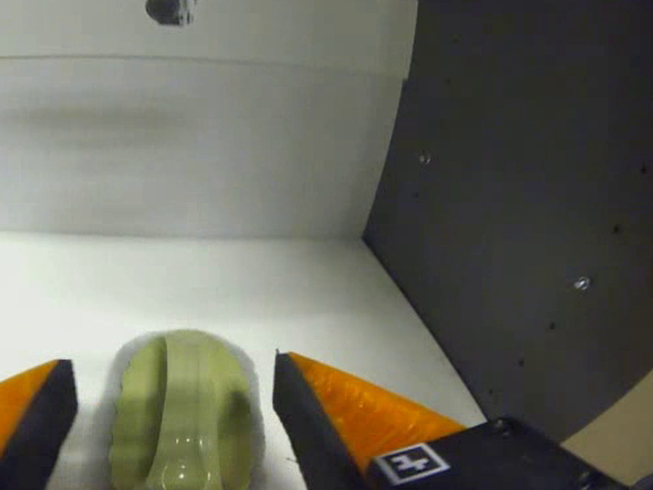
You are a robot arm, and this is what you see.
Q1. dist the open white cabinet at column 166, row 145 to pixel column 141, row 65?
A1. ~6.6 cm

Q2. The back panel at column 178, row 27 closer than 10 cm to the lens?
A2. no

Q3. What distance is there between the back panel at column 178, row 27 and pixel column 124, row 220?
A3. ~16.5 cm

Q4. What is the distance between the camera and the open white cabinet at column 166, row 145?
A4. ~26.9 cm

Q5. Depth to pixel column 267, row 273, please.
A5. ~30.6 cm

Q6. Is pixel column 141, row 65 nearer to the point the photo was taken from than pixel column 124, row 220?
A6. yes

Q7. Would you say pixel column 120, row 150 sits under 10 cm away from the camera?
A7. no

